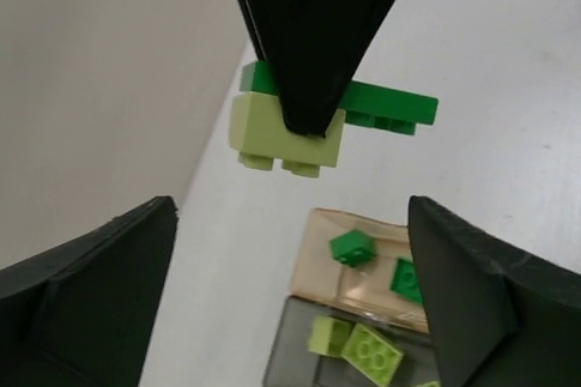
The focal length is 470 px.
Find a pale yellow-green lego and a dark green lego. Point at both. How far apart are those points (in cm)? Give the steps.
Pale yellow-green lego: at (259, 133), depth ≈ 14.4 cm
Dark green lego: at (352, 249), depth ≈ 42.7 cm
Gap in the image plane ≈ 10.8 cm
Depth gap = 42.7 − 14.4 = 28.3 cm
Total distance = √(gap in the image plane² + depth gap²) = √(10.8² + 28.3²) = 30.3 cm
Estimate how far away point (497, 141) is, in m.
0.422
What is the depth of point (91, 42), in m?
0.539
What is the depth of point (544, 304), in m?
0.064
